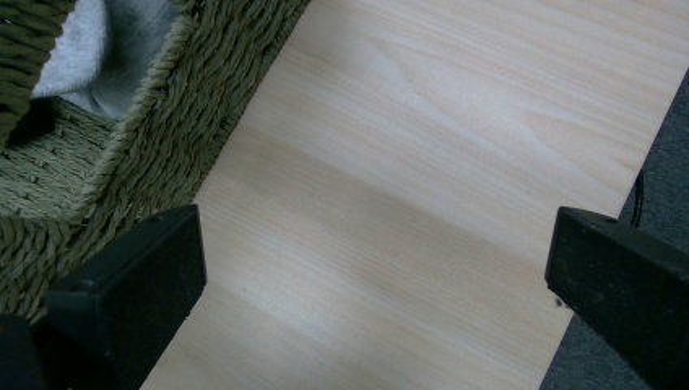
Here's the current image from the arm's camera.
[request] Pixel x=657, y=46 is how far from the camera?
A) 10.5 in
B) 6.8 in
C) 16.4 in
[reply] B
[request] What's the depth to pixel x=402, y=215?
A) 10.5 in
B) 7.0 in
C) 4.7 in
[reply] B
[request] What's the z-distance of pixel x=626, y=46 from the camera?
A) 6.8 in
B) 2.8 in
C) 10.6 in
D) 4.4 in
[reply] A
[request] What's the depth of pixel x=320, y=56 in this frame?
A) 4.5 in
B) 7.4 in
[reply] B
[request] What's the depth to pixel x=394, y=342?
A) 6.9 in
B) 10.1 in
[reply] A
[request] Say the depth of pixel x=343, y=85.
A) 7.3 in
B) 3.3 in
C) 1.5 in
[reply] A
